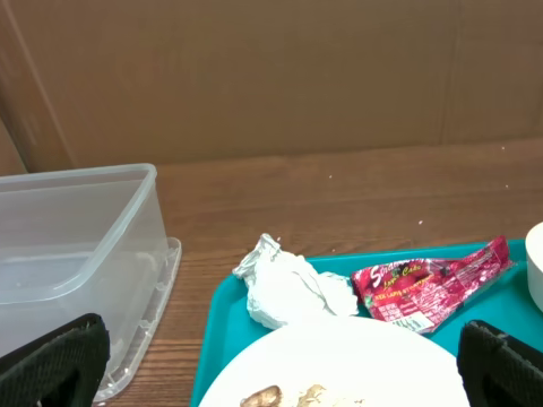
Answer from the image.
In the camera's view, which direction should the gripper travel to reach the red wrapper, right or left?
right
If you counted objects on each side of the photo's vertical midline, which side's count, left or right, would include the red wrapper?
right
